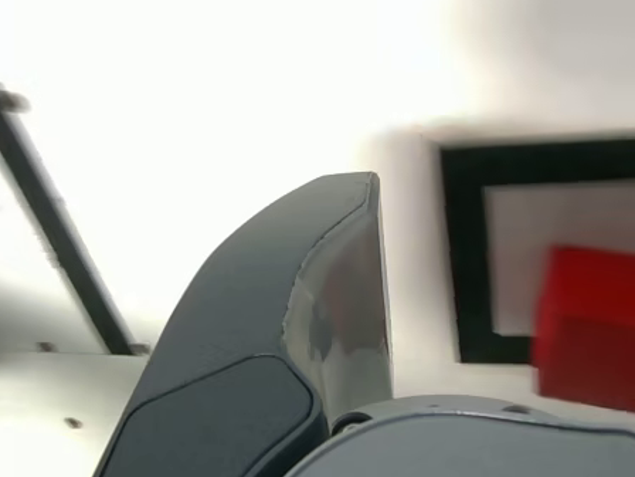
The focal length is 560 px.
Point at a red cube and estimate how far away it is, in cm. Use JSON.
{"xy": [611, 334], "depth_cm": 17.6}
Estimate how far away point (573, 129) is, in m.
0.18
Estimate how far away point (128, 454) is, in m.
0.07
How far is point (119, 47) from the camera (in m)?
0.20
